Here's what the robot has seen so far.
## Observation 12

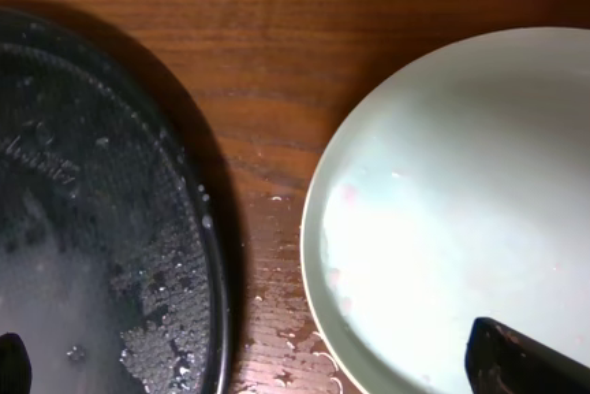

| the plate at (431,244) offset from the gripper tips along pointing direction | 5 in. |
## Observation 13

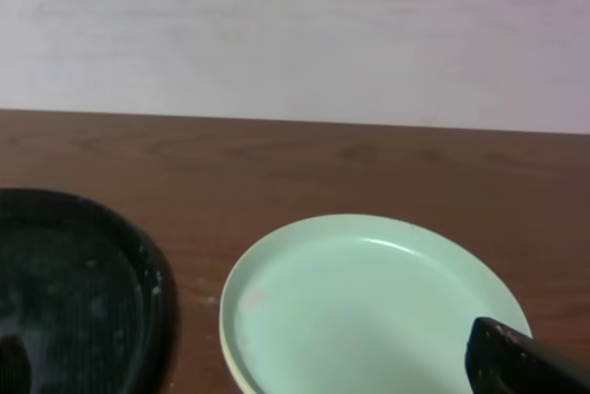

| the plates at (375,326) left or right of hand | Right. |
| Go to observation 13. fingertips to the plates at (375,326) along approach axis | 6 in. |
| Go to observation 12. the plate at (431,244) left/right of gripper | Right. |
